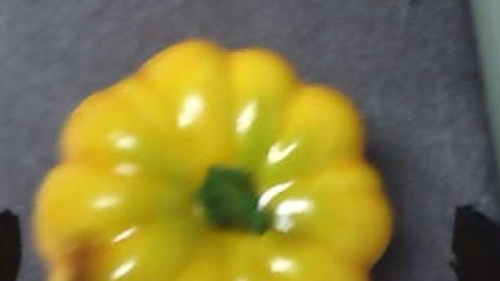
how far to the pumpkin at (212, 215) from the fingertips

0.020m from the fingertips.

